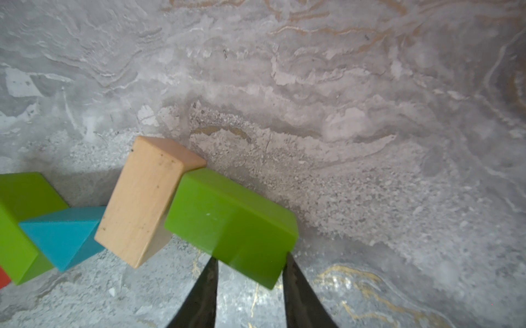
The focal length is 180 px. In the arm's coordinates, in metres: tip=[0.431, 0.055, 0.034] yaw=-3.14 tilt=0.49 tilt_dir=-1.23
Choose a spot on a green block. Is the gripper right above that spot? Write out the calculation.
Green block: pixel (227, 216)
Where the gripper would land: (253, 266)
Offset right in the picture ~ -0.010 m
Offset up in the picture ~ 0.027 m
Picture right, in the arm's axes = (cos(yaw), sin(yaw)) = (cos(-3.14), sin(-3.14)) = (-1.000, -0.002)
Picture up, in the arm's axes = (-sin(yaw), cos(yaw)) = (0.002, -1.000)
Move = offset right * picture right + offset up * picture up = -0.010 * (-1.000, -0.002) + 0.027 * (0.002, -1.000) = (0.010, -0.027) m
Goal = tip + move = (0.431, 0.055) + (0.010, -0.027) = (0.441, 0.028) m
Distance to move = sqrt(0.010**2 + (-0.027)**2) = 0.029 m
Lined up (within 0.02 m)? 0.029 >= 0.02, so no
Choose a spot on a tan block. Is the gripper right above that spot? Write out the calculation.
Tan block: pixel (142, 199)
Where the gripper would land: (253, 266)
Offset right in the picture ~ -0.055 m
Offset up in the picture ~ 0.032 m
Picture right, in the arm's axes = (cos(yaw), sin(yaw)) = (cos(-3.14), sin(-3.14)) = (-1.000, -0.002)
Picture up, in the arm's axes = (-sin(yaw), cos(yaw)) = (0.002, -1.000)
Move = offset right * picture right + offset up * picture up = -0.055 * (-1.000, -0.002) + 0.032 * (0.002, -1.000) = (0.055, -0.032) m
Goal = tip + move = (0.431, 0.055) + (0.055, -0.032) = (0.486, 0.023) m
Distance to move = sqrt(0.055**2 + (-0.032)**2) = 0.064 m
Lined up (within 0.02 m)? 0.064 >= 0.02, so no
